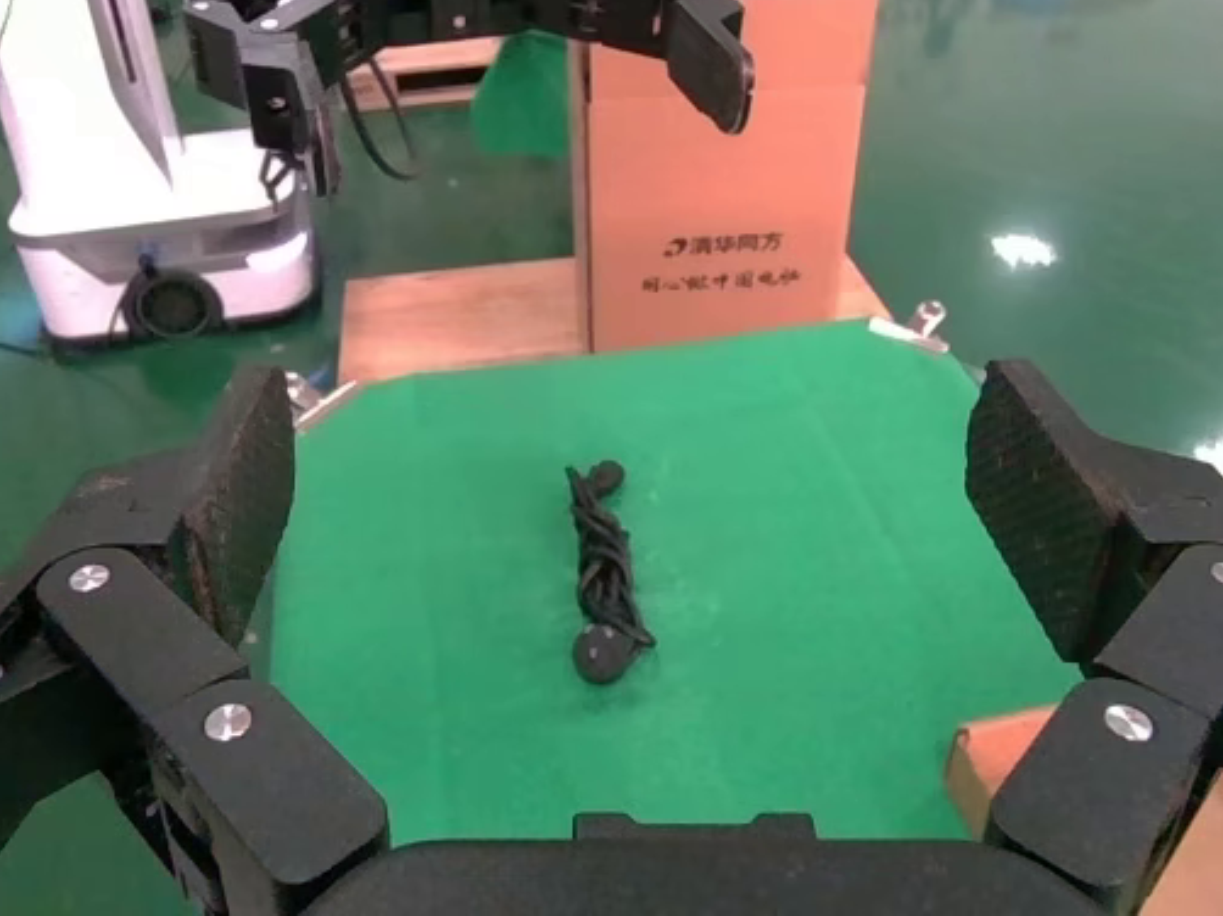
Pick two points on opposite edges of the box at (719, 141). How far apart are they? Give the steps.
Actual size ≈ 39.5 cm
Endpoints: (580, 147), (858, 137)
Size in pixels = √((858 - 580)² + (147 - 137)²) = 278 px
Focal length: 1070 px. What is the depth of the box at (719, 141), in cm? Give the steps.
Distance from the camera = focal length × actual size / size in pixels = 1070 × 39.5 / 278 = 152.0 cm
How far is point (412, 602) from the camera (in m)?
0.75
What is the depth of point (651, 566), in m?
0.77
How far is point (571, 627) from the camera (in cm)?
72.6
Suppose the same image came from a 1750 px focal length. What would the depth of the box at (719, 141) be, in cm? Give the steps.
Distance from the camera = focal length × actual size / size in pixels = 1750 × 39.5 / 278 = 248.7 cm
